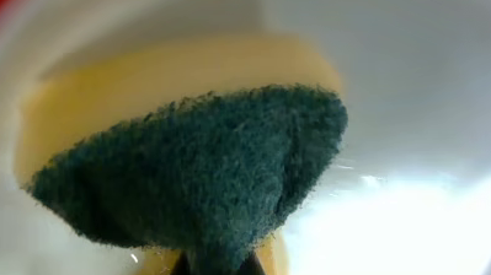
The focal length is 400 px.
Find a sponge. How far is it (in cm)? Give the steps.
Position in the image: (229, 80)
Edge pixels: (97, 240), (252, 36)
Size in pixels = √((252 - 97)² + (240 - 36)²) = 256 px
Physical size ≈ 5.9 cm
Depth = focal length · physical size / size in pixels = 400 · 5.9 / 256 = 9.2 cm
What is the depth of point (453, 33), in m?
0.11
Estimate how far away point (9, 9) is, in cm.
7.9
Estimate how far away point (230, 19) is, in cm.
9.0
